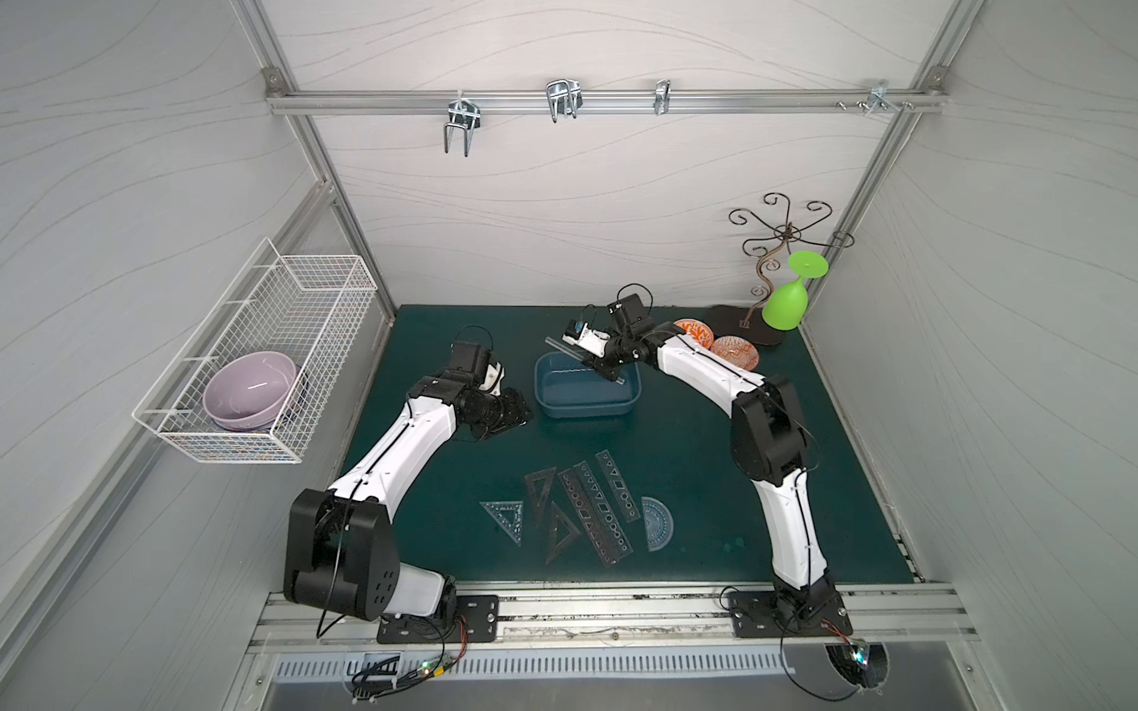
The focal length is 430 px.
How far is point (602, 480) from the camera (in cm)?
91.8
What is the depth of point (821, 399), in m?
1.061
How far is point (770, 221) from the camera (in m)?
0.965
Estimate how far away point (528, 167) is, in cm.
95.2
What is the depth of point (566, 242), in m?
1.106
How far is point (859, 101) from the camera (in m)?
0.802
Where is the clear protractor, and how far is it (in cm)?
(658, 525), 85.9 cm
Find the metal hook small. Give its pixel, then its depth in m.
(661, 106), 0.792 m
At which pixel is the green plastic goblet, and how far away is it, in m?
(785, 308), 0.919 m
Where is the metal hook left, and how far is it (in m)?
(465, 115), 0.794 m
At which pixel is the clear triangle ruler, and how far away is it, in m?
(509, 513), 0.872 m
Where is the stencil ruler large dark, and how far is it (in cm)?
(584, 492), 89.8 cm
